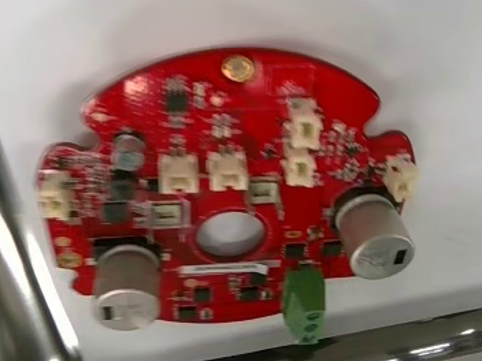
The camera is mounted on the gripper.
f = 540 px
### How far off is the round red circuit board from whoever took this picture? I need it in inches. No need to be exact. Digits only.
5

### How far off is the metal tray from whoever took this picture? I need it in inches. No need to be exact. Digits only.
7

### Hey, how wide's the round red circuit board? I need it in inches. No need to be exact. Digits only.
4

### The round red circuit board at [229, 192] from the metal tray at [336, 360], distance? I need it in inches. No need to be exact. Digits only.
3

